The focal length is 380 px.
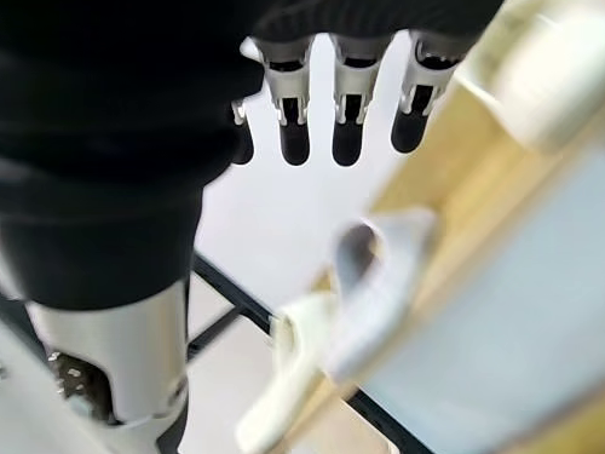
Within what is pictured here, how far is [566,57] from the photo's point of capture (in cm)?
20.7

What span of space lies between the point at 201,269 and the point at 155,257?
63.6 cm

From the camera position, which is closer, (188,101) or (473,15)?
(188,101)

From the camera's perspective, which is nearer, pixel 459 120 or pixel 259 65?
pixel 259 65

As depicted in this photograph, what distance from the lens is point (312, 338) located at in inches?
16.24

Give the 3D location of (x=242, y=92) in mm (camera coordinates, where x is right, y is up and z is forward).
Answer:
(-10, 21, 60)

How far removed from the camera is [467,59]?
323 mm

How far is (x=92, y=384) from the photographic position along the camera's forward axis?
0.232ft

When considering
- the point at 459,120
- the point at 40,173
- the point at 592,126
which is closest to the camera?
the point at 40,173

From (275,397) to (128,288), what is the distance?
1.096 ft

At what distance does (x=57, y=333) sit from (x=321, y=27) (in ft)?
0.24

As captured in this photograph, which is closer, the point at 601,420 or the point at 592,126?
the point at 592,126

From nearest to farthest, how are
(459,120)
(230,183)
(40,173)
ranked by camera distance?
(40,173), (459,120), (230,183)

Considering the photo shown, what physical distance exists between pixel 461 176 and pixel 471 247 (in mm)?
166

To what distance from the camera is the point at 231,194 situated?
606 millimetres

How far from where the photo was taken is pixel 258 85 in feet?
0.21

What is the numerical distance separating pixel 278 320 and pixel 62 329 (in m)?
0.38

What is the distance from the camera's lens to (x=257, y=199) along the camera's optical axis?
588 mm

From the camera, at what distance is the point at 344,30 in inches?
2.85

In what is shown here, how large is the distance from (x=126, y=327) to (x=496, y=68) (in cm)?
33.8

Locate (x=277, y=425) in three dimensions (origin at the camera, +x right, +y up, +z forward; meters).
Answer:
(-0.023, -0.184, 0.348)

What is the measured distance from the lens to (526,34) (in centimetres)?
28.4

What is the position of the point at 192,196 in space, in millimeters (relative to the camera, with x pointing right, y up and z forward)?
(-18, 5, 60)
